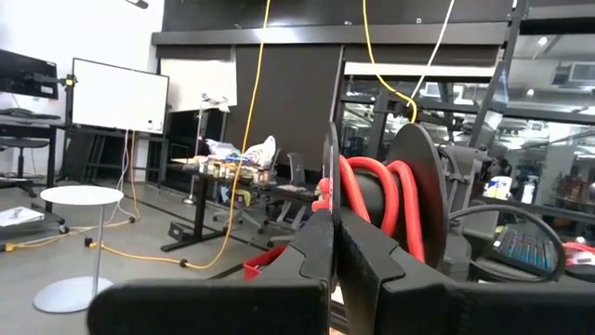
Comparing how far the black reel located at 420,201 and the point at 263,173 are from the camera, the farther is the point at 263,173.
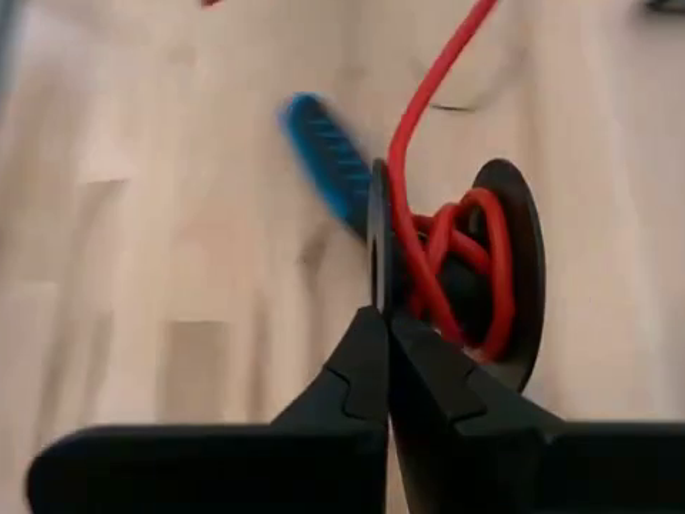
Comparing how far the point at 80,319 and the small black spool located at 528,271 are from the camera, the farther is the point at 80,319.
